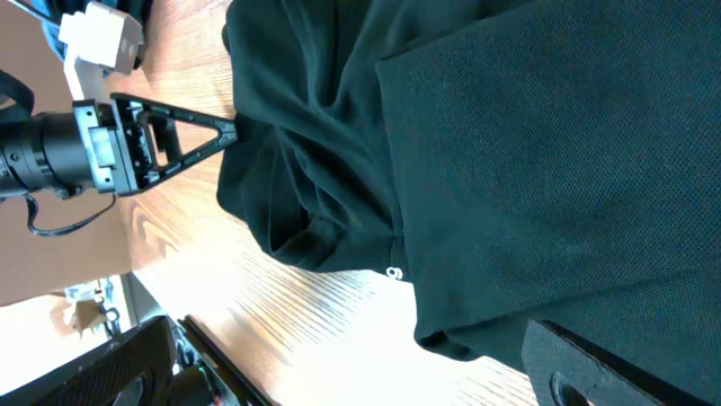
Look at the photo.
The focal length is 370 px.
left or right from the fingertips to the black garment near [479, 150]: right
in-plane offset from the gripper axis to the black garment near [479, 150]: right by 4.6 cm / up by 3.2 cm
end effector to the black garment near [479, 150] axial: 6.2 cm
